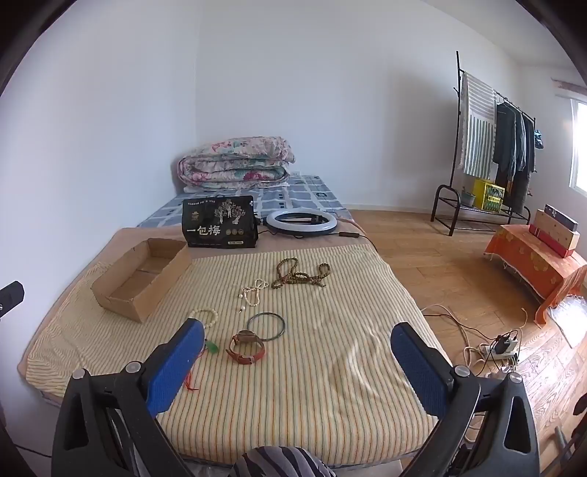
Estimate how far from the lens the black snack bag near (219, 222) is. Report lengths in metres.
Measured from the camera, the black snack bag near (219, 222) is 0.649 metres away.
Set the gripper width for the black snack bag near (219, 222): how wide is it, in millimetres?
Measured across, the black snack bag near (219, 222) comes to 157 millimetres.
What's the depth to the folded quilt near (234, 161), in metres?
In camera coordinates, the folded quilt near (234, 161) has a depth of 1.284 metres.
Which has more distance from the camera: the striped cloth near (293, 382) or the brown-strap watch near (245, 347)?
Seen from the camera, of the brown-strap watch near (245, 347) and the striped cloth near (293, 382) the further one is the brown-strap watch.
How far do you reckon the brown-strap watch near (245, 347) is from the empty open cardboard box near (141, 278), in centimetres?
Measured point to point, the brown-strap watch near (245, 347) and the empty open cardboard box near (141, 278) are 36.8 centimetres apart.
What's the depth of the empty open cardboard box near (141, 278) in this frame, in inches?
The camera is separated from the empty open cardboard box near (141, 278) by 19.7 inches.
